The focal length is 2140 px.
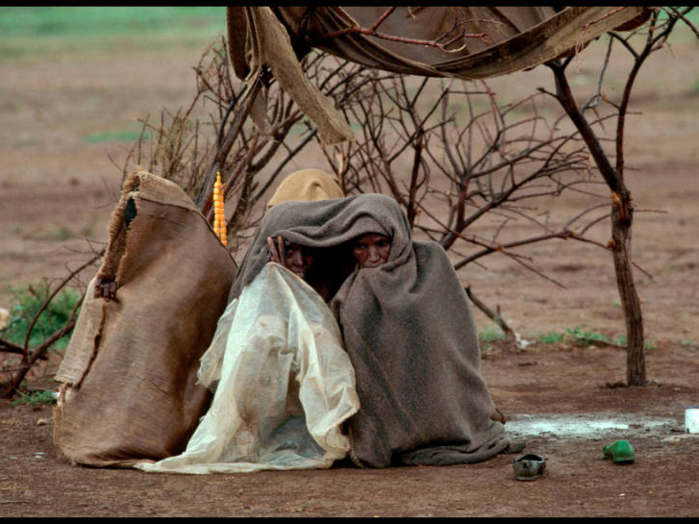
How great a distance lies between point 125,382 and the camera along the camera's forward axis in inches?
373

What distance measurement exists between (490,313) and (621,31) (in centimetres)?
438

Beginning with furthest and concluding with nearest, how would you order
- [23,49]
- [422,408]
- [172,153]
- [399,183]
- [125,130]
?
1. [23,49]
2. [125,130]
3. [399,183]
4. [172,153]
5. [422,408]

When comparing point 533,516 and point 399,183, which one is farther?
point 399,183

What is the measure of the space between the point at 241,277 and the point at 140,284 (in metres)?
0.49

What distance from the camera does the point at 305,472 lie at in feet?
29.5

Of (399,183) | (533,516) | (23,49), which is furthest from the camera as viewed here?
(23,49)

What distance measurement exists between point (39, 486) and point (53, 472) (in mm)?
500

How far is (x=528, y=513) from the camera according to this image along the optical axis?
7.64 metres

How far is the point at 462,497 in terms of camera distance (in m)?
8.12

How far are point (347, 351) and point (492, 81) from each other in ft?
122

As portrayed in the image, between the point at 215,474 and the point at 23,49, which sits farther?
the point at 23,49

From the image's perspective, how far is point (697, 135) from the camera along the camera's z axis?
3752cm

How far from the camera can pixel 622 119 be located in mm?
12254

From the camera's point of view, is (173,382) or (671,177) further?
(671,177)

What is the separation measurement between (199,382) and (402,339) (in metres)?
0.93

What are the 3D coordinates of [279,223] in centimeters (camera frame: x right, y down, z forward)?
(-32, -17, 971)

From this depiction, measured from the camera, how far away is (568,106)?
11825mm

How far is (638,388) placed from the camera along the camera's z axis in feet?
42.1

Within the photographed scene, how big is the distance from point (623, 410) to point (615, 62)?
40038 mm

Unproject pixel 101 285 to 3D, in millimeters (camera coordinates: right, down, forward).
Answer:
(-1137, 106, 9800)

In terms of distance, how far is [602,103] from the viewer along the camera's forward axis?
133 ft

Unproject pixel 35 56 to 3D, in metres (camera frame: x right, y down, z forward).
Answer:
(-8.89, -5.82, 60.46)
